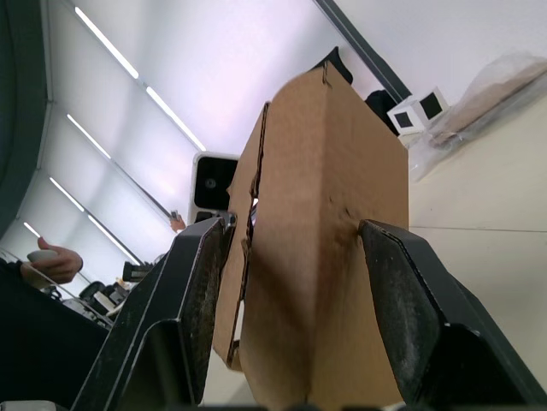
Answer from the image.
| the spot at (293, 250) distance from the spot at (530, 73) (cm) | 58.0 |
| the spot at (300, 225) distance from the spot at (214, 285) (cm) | 2.7 |
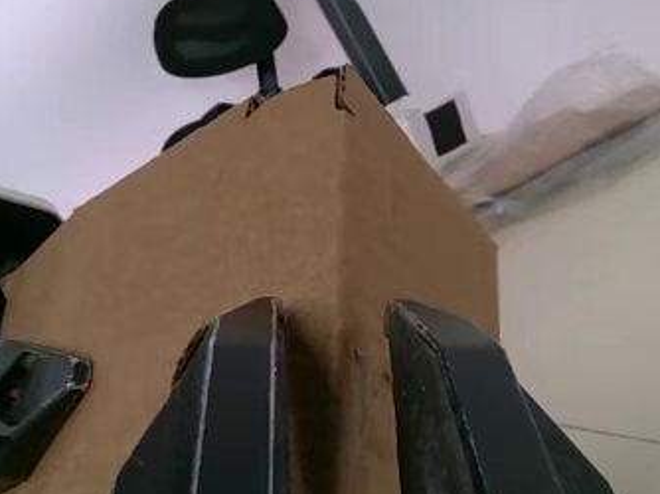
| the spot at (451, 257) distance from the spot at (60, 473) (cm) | 8.4 |
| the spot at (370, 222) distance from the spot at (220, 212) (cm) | 2.8 |
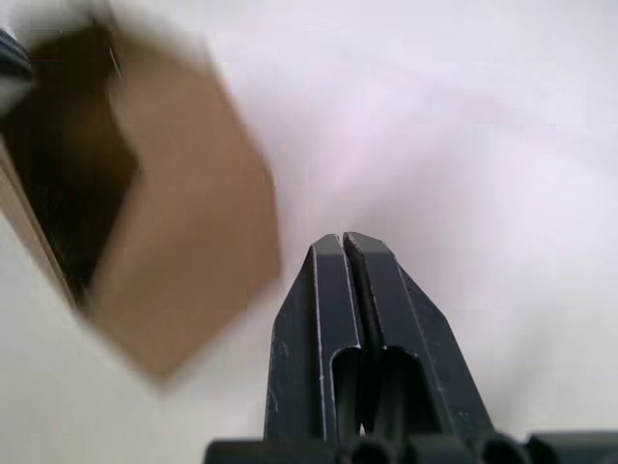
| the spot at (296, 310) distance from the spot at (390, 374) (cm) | 1.9 |
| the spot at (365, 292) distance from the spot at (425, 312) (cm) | 1.1 |
